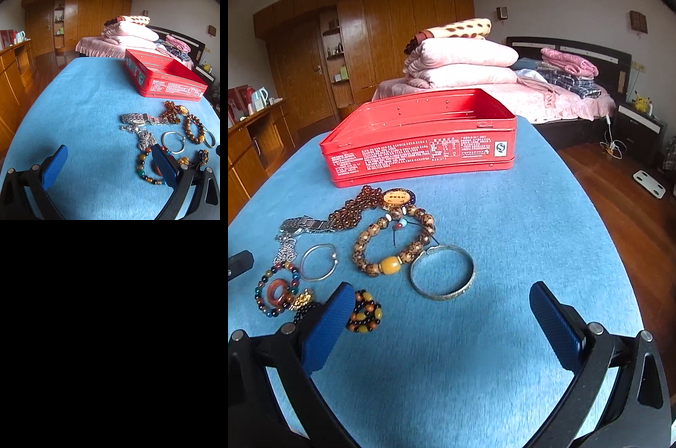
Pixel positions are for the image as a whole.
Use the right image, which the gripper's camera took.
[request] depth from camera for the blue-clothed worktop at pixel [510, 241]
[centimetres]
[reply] 17.8
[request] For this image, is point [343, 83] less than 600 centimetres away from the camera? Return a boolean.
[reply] true
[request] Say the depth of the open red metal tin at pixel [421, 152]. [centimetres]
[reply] 23.5
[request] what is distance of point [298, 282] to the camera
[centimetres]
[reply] 15.2
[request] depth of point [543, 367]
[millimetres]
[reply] 102
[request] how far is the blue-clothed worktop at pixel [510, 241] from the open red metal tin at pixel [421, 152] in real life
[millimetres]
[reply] 143
